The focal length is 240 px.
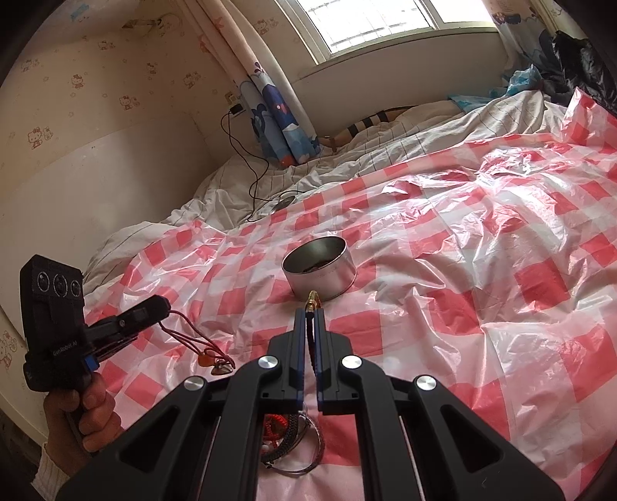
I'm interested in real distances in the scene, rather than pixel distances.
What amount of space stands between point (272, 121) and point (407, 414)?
1.018m

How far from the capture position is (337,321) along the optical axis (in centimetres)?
25.9

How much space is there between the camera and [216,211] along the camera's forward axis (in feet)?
2.668

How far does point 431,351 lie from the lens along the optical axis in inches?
6.56

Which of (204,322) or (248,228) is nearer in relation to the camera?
(204,322)

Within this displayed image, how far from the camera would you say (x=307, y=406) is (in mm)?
192

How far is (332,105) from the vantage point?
3.064 feet

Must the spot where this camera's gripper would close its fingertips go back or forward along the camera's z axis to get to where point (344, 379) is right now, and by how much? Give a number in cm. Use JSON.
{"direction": "back", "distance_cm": 5.5}

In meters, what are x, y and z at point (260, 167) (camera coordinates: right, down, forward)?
(-0.211, -0.386, 0.939)

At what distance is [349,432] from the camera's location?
146mm

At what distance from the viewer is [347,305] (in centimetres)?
27.8

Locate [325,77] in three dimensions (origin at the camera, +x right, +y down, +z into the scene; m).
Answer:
(0.074, -0.843, 0.866)

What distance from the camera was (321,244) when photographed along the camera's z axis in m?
0.375

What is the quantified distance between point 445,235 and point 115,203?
1038mm

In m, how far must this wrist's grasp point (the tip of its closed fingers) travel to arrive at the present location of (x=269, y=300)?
0.239

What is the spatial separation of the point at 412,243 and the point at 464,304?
123 mm

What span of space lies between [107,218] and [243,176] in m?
0.587

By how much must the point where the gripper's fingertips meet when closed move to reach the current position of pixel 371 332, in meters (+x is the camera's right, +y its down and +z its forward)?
(0.061, 0.039, 0.099)

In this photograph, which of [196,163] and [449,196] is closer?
[449,196]

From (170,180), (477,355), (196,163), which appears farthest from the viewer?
(196,163)

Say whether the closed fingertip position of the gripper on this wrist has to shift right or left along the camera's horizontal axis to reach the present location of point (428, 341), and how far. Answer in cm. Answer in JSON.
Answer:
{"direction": "right", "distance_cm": 10.0}

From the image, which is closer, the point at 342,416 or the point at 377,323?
the point at 342,416

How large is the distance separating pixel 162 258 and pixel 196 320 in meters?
0.232

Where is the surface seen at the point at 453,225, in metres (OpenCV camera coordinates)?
(0.199, -0.046, 0.284)

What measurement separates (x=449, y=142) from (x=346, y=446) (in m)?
0.711

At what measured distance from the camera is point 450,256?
0.782 ft

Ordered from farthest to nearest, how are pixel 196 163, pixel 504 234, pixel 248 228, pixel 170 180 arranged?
1. pixel 196 163
2. pixel 170 180
3. pixel 248 228
4. pixel 504 234
